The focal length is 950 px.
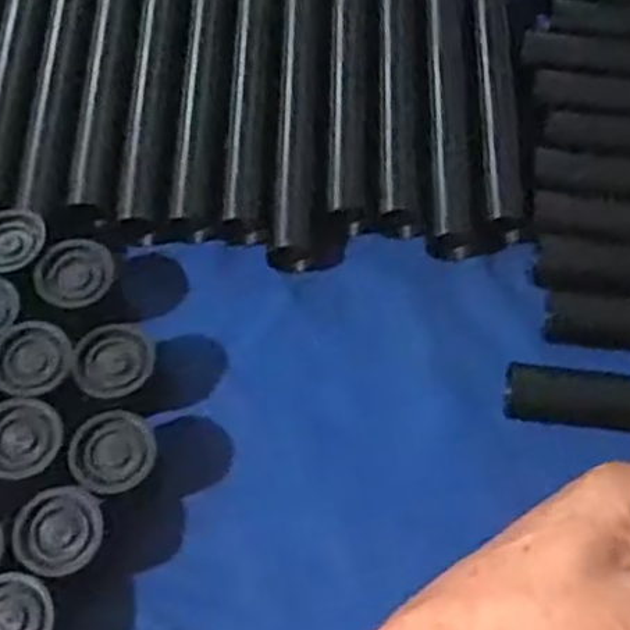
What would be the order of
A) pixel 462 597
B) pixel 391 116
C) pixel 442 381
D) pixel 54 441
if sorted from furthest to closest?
1. pixel 391 116
2. pixel 442 381
3. pixel 54 441
4. pixel 462 597

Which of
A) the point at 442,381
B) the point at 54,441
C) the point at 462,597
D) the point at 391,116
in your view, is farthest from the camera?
the point at 391,116

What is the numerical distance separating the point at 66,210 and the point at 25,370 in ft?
0.310

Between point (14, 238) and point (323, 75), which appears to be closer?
point (14, 238)

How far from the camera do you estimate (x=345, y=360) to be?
0.440 meters

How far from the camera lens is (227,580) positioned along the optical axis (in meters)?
0.390

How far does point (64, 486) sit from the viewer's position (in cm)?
38.1

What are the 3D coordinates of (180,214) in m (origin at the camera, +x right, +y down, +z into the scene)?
(-0.066, -0.048, 0.463)

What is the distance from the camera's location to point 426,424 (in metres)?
0.421

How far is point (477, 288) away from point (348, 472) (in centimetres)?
11.1

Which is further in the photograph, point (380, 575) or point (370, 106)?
point (370, 106)

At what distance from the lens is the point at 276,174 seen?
0.470 metres

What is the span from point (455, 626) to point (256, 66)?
31.4 centimetres

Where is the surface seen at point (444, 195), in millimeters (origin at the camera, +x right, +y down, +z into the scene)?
(62, -57, 459)

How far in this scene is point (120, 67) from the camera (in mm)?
507

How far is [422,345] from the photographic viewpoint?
441 mm

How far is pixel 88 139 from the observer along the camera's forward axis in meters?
0.483

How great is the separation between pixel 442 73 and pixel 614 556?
0.285 metres

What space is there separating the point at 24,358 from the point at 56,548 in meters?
0.086

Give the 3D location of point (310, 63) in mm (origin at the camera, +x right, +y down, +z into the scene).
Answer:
(-2, -132, 506)

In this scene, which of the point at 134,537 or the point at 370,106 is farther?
the point at 370,106

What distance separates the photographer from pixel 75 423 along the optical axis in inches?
15.41

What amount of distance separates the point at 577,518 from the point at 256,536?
0.146m
